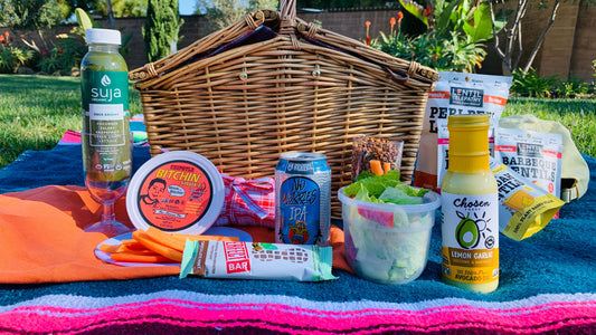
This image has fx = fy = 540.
Could you tell me whether the white snack package at x=452, y=104 would fit into a gap 20 cm wide? Answer: yes
Would you mind estimating how wide the perfect bar wrapper at x=257, y=260 is, in centimeters? Answer: about 4.0 cm
Would the chosen foods bottle at x=470, y=208 go between two walls 2.5 cm apart? Answer: no
Not the length, the width: how wide is the belching beaver ipa can at x=302, y=199, in centimeters? Answer: about 6.8 cm
